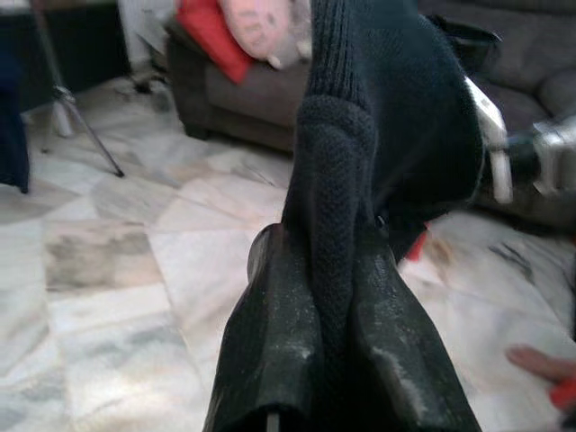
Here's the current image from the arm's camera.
Q1. For this image, determine the depth of the spot at pixel [247, 14]. [metres] A rough figure will do.
A1. approximately 1.31 m

Q2. Could you estimate how far the spot at pixel [443, 148] is from the camera in metres? A rough figure will do.
A2. approximately 0.12 m

Q3. does the spot at pixel [436, 146] exceed 0.26 m in distance from the camera
Return a boolean.
A3. false

